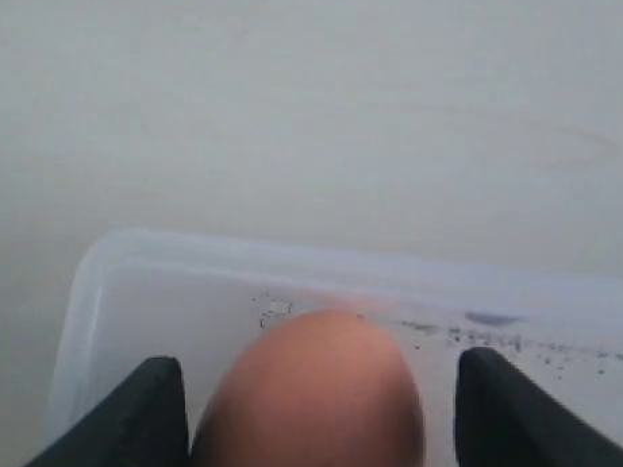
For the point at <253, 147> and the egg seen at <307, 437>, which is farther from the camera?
point at <253, 147>
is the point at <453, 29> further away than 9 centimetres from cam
yep
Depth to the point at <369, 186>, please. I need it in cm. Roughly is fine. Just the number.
16
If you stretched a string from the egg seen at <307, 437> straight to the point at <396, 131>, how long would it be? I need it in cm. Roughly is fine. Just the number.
9
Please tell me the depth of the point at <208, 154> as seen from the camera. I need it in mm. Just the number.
181
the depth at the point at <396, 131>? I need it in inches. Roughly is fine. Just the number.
7
